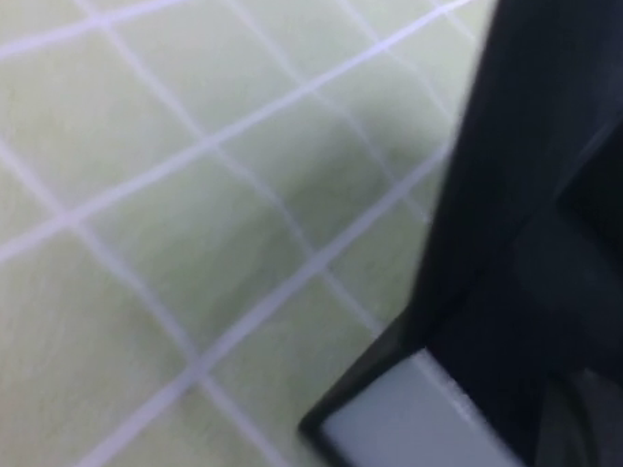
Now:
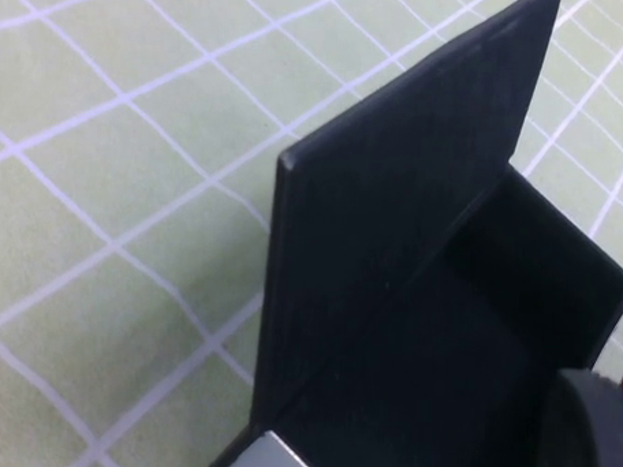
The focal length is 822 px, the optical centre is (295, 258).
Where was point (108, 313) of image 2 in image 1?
[206, 216]
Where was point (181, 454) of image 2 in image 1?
[288, 383]
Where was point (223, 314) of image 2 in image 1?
[326, 234]
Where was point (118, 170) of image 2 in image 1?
[211, 60]
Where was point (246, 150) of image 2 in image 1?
[343, 60]
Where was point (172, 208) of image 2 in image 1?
[269, 110]
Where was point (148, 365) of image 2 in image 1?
[250, 279]
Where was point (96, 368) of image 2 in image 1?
[194, 275]
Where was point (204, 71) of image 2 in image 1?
out of view
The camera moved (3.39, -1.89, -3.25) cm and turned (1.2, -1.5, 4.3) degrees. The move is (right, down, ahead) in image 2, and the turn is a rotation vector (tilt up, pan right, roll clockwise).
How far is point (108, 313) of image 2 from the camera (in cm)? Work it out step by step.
In image 1: (206, 216)
Lens distortion: small
Without the rotation = (206, 216) rotated by (-1.2, 1.5, -4.3) degrees = (226, 239)
Shift in x = 226 − 108 = 118 px
Pixels from centre = 226 − 295 = -69 px
Depth = (focal length × move right − pixels from centre × move ahead) ÷ shift = (822 × 3.39 − (-69) × (-3.25)) ÷ 118 = (2786.58 − 224.25) ÷ 118 = 2562.33 ÷ 118 = 21.7 cm
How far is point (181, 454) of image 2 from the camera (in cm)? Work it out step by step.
In image 1: (288, 383)
Lens distortion: small
Without the rotation = (288, 383) rotated by (-1.2, 1.5, -4.3) degrees = (320, 400)
Shift in x = 320 − 181 = 139 px
Pixels from centre = 320 − 295 = 25 px
Depth = (focal length × move right − pixels from centre × move ahead) ÷ shift = (822 × 3.39 − 25 × (-3.25)) ÷ 139 = (2786.58 − (-81.25)) ÷ 139 = 2867.83 ÷ 139 = 20.6 cm
